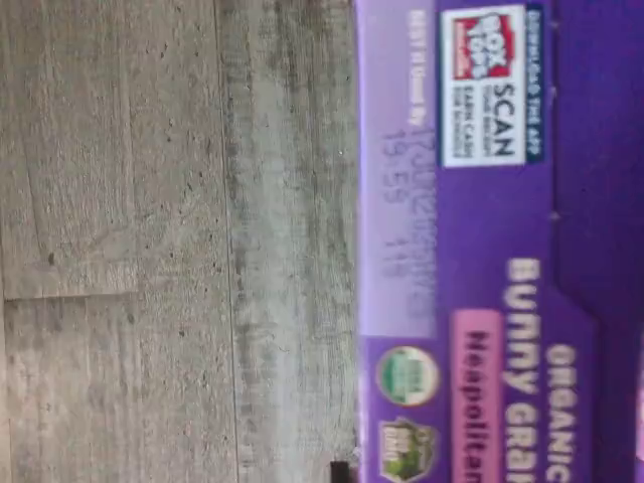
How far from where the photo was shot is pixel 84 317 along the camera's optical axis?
37.7cm

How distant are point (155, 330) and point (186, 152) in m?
0.111

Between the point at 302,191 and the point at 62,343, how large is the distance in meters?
0.175

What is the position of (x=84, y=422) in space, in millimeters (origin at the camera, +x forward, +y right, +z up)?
(377, -152, -105)

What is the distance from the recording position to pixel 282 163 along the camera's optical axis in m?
0.373

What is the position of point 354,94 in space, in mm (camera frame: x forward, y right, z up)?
(372, 15, 97)

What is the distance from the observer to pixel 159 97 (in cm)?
37.5

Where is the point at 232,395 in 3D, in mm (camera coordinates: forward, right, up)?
(374, -60, -88)

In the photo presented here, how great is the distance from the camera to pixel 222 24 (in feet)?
1.225

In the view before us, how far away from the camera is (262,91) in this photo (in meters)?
0.373

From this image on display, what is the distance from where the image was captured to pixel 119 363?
376 mm

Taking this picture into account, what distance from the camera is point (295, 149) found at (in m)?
0.373

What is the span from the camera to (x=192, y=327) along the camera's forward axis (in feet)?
1.230

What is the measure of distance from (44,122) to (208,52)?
110 mm

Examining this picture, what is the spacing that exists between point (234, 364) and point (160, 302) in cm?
6.0

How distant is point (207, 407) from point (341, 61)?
227mm

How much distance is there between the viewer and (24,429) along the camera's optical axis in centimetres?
37.9

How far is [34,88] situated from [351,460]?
0.301 meters
